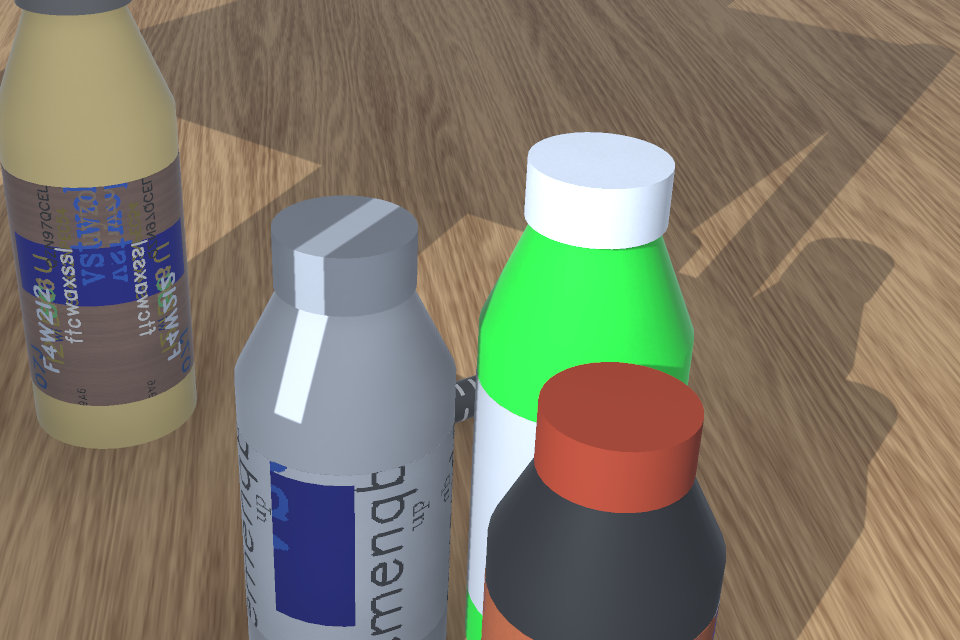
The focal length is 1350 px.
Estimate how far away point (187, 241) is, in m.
0.518
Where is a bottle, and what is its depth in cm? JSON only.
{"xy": [607, 517], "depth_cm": 23.9}
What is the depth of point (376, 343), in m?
0.273
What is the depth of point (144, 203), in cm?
36.7
